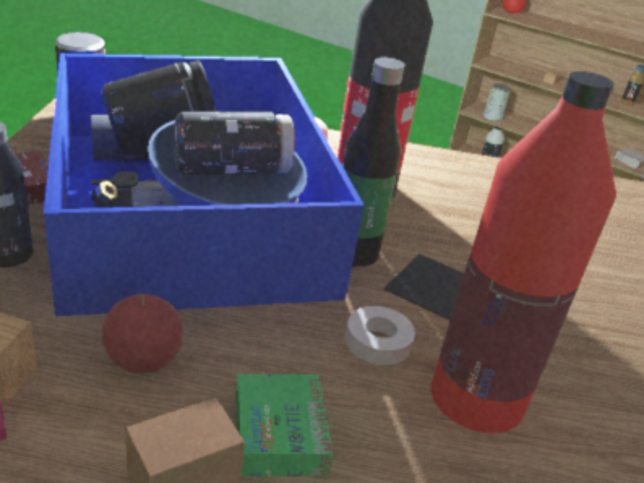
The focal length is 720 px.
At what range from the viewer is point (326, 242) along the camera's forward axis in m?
0.72

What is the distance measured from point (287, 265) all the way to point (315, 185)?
0.510 feet

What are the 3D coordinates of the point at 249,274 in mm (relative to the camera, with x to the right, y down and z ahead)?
(-74, 34, 723)

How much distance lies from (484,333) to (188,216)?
11.20 inches

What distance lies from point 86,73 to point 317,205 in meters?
0.45

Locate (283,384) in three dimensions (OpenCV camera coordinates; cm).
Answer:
(-3.4, 12.4, 61.7)

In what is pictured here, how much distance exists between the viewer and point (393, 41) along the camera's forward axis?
83.6cm

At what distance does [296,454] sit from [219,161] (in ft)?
1.10

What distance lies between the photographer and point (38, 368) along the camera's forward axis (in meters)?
0.63

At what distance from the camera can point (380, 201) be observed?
78.7 cm

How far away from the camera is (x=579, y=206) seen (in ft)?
1.69

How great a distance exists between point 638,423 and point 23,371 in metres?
0.56

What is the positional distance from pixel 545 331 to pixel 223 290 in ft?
1.03

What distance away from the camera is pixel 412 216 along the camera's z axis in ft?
3.09

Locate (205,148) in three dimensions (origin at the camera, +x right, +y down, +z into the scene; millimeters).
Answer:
(-123, -98, 750)

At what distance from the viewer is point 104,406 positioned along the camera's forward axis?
1.991ft

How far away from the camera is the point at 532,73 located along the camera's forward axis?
2.58 metres

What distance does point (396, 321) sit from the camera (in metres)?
0.73
